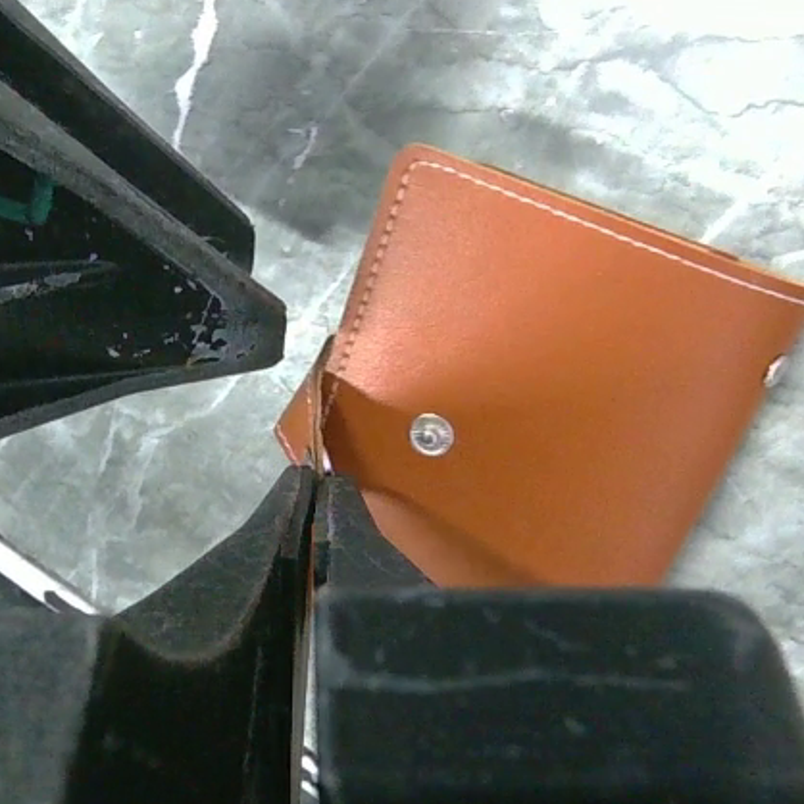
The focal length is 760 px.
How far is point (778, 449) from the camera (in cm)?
14.8
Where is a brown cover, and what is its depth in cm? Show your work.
Location: (593, 349)
Edges: (345, 312), (720, 477)
Apparent span = sqrt((720 - 345)^2 + (477 - 312)^2) = 410 px
Real span ≈ 7.8 cm
Distance from the camera = focal length * real span / apparent span = 760 * 7.8 / 410 = 14.5 cm
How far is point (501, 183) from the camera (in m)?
0.14
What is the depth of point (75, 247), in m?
0.12
